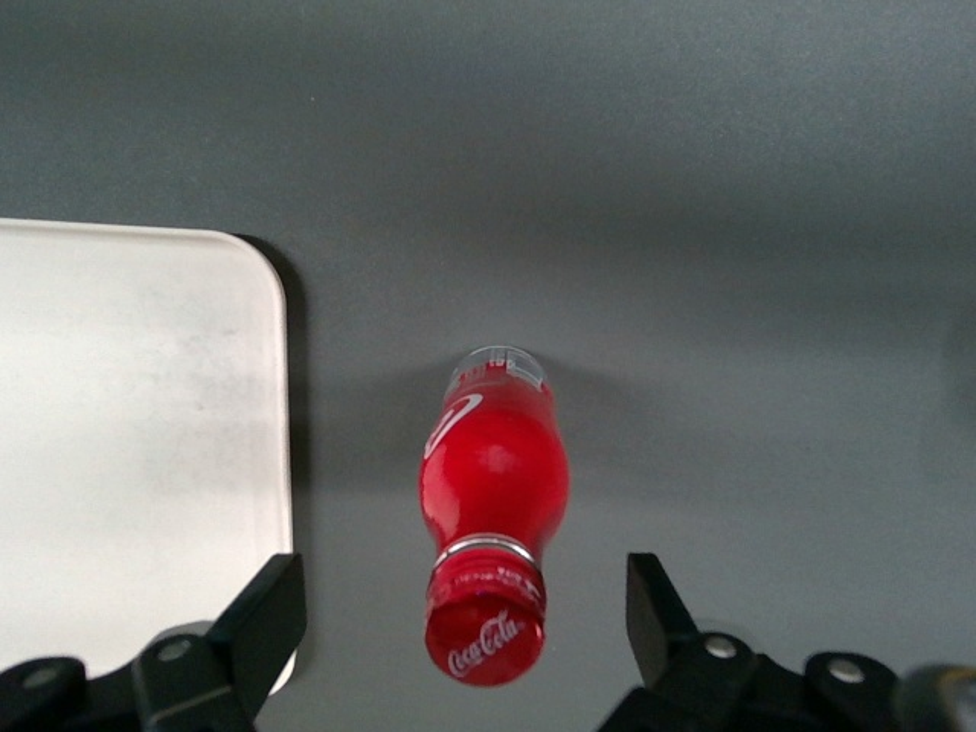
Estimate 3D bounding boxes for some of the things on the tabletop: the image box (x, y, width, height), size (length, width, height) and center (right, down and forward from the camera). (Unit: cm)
- red Coca-Cola bottle: [419, 346, 150, 340], [4.3, 3.8, 17.8], [0.3, 2.6, 20.8] cm

